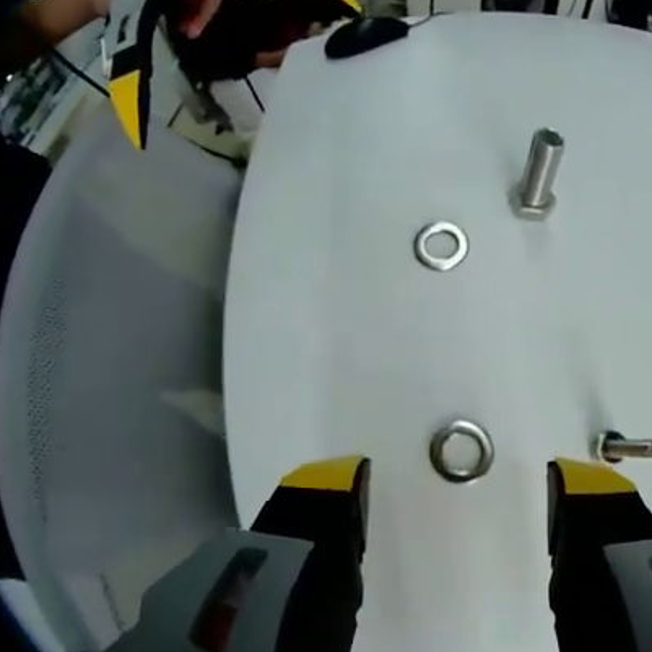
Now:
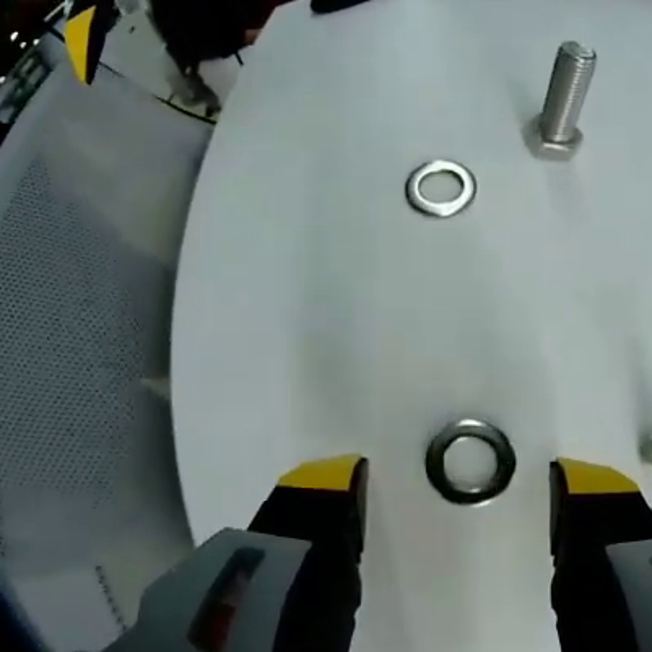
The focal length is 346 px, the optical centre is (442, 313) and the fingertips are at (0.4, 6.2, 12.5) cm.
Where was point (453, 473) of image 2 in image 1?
[448, 459]
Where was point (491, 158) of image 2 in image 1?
[482, 217]
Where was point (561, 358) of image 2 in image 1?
[529, 378]
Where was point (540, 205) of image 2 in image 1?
[518, 259]
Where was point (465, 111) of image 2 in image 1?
[461, 174]
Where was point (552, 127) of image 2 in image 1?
[529, 196]
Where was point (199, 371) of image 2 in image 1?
[247, 383]
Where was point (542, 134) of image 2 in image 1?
[522, 200]
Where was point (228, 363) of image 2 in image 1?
[273, 377]
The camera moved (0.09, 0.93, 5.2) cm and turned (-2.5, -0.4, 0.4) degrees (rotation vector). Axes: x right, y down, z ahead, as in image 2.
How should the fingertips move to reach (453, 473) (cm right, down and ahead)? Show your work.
Same point in image 1: (448, 459)
Lens distortion: too large to triangulate
Depth by eye ≈ 12.4 cm
Right of the camera ≈ 0.4 cm
Down from the camera ≈ 6.2 cm
Offset = (right, down, depth) - fingertips = (0.4, 6.2, 12.4) - (0.4, 6.2, 12.5) = (0.0, 0.0, -0.1) cm
Would closing now pinch that exact spot? yes
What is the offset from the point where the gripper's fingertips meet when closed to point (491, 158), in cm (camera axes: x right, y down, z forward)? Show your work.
Same point in image 1: (482, 217)
Lens distortion: too large to triangulate
Depth by eye ≈ 17.0 cm
Right of the camera ≈ 2.6 cm
Down from the camera ≈ -8.3 cm
Offset = (right, down, depth) - fingertips = (2.6, -8.3, 17.0) - (0.4, 6.2, 12.5) = (2.2, -14.5, 4.5) cm
Would closing now pinch that exact spot? no
